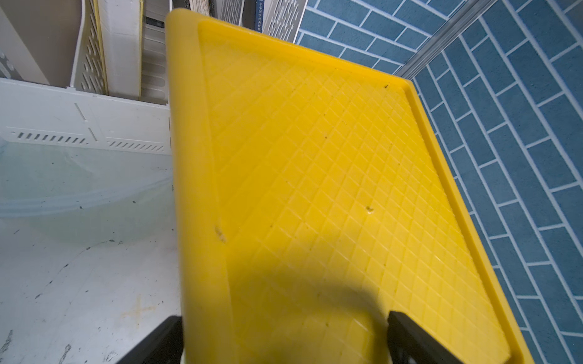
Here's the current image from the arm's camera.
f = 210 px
**What's the distance between the spot at pixel column 441, row 172 and the spot at pixel column 185, row 243 in cm? Roughly is fine.**
17 cm.

**Of the spot at pixel column 128, row 142 and the spot at pixel column 441, row 172, which sits deeper in the scene?**
The spot at pixel column 128, row 142.

**distance camera the spot at pixel column 213, row 103
I need it in cm. Roughly is fine.**
10 cm.

**Tell me whether the spot at pixel column 185, row 243 is closer to the camera than the spot at pixel column 437, row 55. (Y/N)**
Y.

**Is the spot at pixel column 477, row 121 less than 100 cm away from where the picture was taken? (Y/N)**
Y.

**what depth is the spot at pixel column 358, row 143 at
I need it in cm. Roughly is fine.**
13 cm.

**What is the direct line distance between the spot at pixel column 128, row 142 and the spot at pixel column 477, row 121 in cm? Roughly is fine.**
72 cm.

**Measure the spot at pixel column 213, row 103 to the spot at pixel column 437, row 55, straight line. I need it in cm. Roughly is fine.**
74 cm.

